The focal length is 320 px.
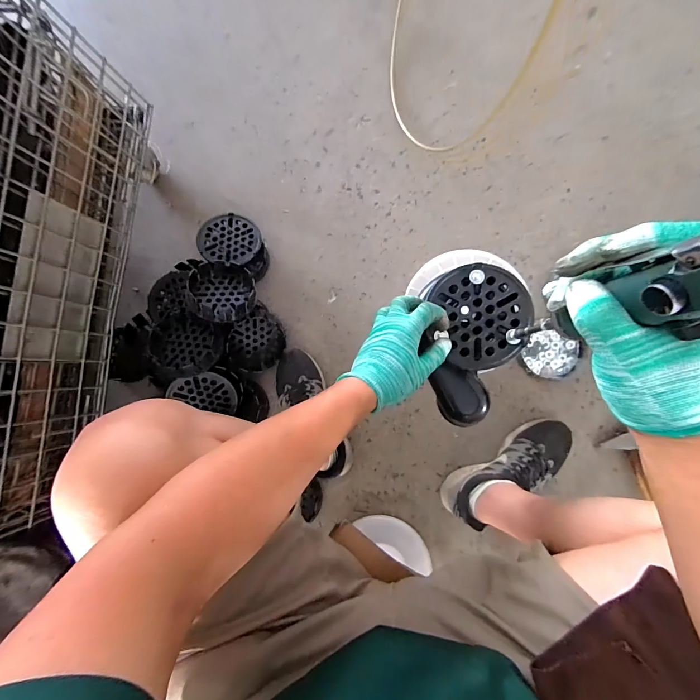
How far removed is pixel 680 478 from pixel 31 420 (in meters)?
0.800

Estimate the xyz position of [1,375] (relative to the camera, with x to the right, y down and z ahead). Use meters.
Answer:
(-0.494, 0.036, 0.461)

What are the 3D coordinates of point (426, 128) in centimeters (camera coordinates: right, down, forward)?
(17.2, -50.1, 73.4)

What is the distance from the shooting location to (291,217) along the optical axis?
0.761 meters

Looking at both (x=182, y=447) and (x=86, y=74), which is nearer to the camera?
(x=182, y=447)

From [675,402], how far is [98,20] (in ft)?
3.992

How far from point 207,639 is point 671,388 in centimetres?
40.4

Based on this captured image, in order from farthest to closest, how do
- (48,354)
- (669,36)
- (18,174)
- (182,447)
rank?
(669,36) → (48,354) → (18,174) → (182,447)

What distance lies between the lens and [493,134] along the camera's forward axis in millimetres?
714

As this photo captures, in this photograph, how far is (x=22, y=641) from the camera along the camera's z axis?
0.163 meters

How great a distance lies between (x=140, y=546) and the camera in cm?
19.5

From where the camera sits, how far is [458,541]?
27.41 inches

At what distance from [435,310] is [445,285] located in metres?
0.053

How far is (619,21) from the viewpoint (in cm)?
69.1

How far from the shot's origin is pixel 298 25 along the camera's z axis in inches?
30.33

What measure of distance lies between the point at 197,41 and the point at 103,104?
369mm

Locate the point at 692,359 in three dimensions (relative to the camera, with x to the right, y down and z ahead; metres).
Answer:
(0.208, 0.006, 0.197)

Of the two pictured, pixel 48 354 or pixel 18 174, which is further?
pixel 48 354

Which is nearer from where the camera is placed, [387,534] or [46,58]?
[46,58]

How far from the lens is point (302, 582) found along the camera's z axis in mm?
350

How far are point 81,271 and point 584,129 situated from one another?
1.027 m

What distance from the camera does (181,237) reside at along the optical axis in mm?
790

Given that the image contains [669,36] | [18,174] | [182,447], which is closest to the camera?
[182,447]
